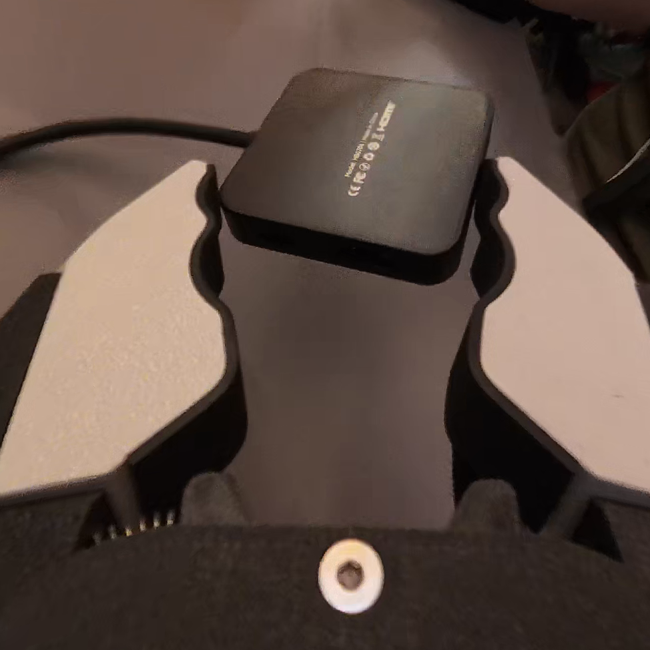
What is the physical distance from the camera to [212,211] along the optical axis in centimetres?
11.8

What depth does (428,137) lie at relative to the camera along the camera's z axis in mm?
126

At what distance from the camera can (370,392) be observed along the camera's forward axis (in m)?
0.205

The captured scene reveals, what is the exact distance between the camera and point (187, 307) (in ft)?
0.282

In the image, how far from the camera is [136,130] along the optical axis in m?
0.161

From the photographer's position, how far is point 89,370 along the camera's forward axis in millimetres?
79

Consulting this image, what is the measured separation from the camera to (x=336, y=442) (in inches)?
7.56

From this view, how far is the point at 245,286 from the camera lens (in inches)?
7.26
